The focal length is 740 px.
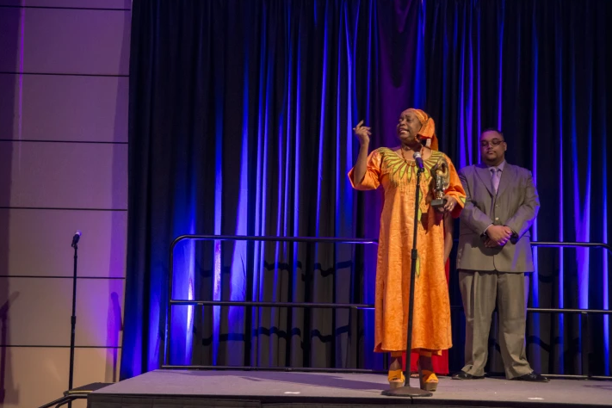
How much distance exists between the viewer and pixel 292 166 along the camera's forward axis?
17.3ft

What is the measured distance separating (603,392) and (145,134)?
337 centimetres

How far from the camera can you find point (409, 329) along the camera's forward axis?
11.1 feet

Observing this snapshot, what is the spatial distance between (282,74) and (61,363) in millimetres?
2610

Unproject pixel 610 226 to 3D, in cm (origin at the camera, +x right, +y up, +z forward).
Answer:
(216, -16, 523)

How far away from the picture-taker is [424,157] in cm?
383

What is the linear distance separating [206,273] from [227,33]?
1747 mm

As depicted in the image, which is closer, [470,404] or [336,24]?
[470,404]

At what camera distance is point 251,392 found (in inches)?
145

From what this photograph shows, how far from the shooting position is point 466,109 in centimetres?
531

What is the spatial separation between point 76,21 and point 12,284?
1.98 meters

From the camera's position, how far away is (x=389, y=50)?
535 centimetres

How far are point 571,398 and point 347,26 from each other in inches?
118

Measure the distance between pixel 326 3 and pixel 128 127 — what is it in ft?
5.56

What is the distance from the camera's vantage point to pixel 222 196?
527cm

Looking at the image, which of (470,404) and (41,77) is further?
(41,77)

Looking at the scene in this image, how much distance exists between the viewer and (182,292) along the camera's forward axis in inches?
204

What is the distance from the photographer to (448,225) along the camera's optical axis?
12.9ft

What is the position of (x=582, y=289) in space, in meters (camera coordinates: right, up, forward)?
(1.93, -0.60, 5.16)

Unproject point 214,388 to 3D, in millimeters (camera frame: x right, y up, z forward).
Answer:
(-472, -956, 3820)
